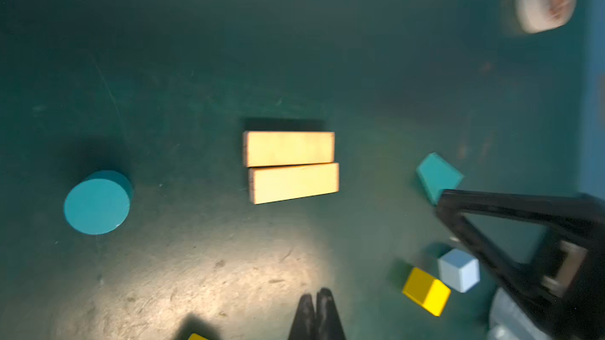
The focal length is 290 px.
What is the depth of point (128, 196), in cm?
16.9
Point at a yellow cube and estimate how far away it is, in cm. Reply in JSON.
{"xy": [427, 291], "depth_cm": 30.6}
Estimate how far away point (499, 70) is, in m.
0.390
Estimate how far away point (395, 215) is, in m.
0.312
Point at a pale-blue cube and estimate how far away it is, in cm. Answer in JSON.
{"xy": [458, 264], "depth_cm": 33.4}
